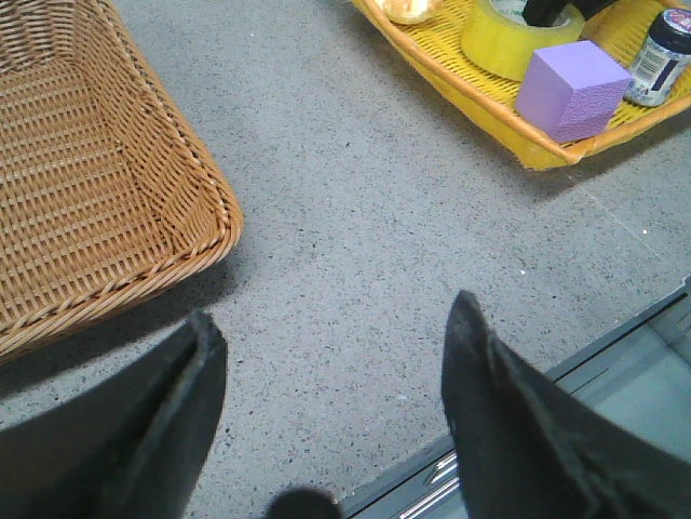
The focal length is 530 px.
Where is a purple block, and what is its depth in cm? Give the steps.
Position in the image: (574, 87)
Endpoints: (529, 65), (612, 114)
Size in the image = √((612 − 529)² + (114 − 65)²) = 96 px
Physical size ≈ 8.3 cm
Distance from the camera = focal length × physical size / size in the image = 530 × 8.3 / 96 = 45.8 cm
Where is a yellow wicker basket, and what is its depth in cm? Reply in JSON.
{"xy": [486, 96], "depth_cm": 41.1}
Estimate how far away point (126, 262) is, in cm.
35.2
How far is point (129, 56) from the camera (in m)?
0.405
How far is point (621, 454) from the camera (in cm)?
7.0
